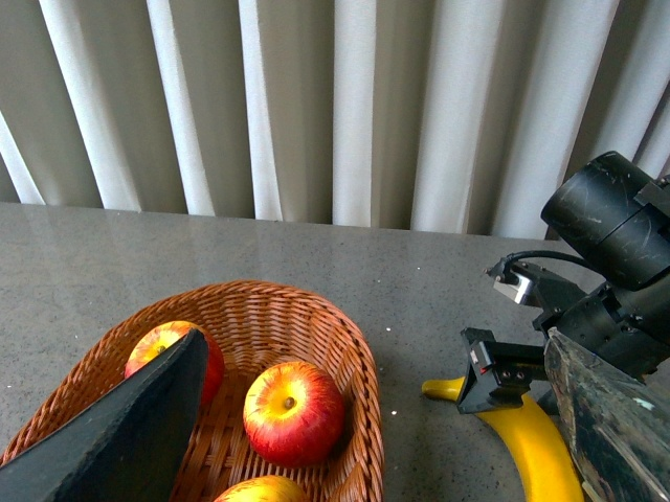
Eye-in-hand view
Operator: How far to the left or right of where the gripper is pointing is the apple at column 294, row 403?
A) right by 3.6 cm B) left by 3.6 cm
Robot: B) left by 3.6 cm
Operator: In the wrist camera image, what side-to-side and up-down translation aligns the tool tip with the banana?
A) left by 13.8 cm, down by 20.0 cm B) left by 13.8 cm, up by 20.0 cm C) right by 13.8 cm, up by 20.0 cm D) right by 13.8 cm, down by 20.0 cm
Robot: D) right by 13.8 cm, down by 20.0 cm
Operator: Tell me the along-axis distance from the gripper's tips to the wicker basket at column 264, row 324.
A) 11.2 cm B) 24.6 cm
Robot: B) 24.6 cm
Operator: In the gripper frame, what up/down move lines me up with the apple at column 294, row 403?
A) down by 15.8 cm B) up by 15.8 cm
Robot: A) down by 15.8 cm
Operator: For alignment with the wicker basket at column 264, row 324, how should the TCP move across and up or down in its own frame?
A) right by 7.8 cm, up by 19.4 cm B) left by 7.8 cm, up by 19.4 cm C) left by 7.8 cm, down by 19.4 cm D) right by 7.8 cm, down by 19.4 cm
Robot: C) left by 7.8 cm, down by 19.4 cm
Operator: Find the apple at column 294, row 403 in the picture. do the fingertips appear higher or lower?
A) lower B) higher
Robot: B) higher
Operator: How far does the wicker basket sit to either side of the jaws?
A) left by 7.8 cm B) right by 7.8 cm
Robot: A) left by 7.8 cm
